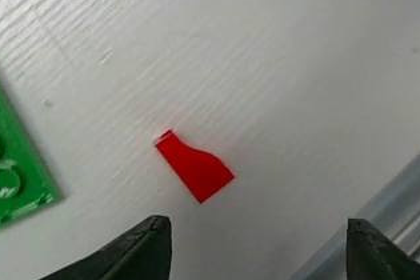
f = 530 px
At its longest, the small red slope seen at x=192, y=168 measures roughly 33 millimetres.
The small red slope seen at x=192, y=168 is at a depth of 221 millimetres.
